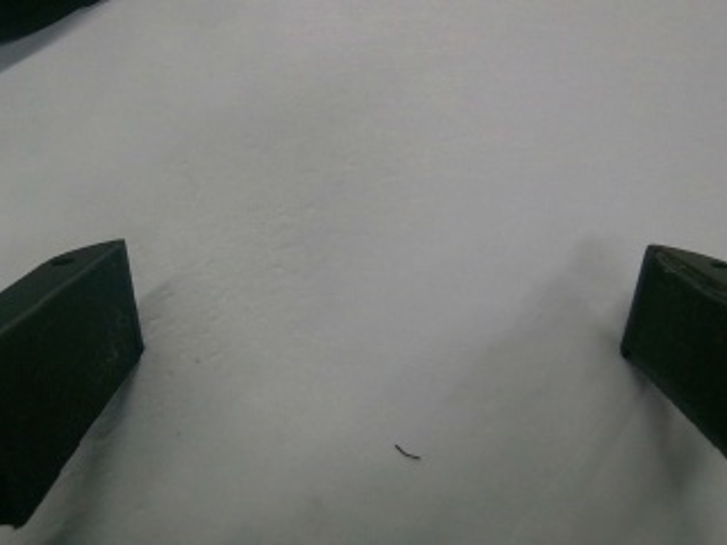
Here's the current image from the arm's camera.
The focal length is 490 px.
(1) The spot at x=391, y=51 vs the spot at x=80, y=321, which is nearer the lens?
Solution: The spot at x=80, y=321.
(2) The spot at x=221, y=430 and the spot at x=151, y=135: how much farther off is the second one in cm?
Solution: 2.5 centimetres.
(3) Find the real distance, not the image one, between the spot at x=391, y=51 and the spot at x=53, y=509. In cm, please.
Solution: 12.3 centimetres.
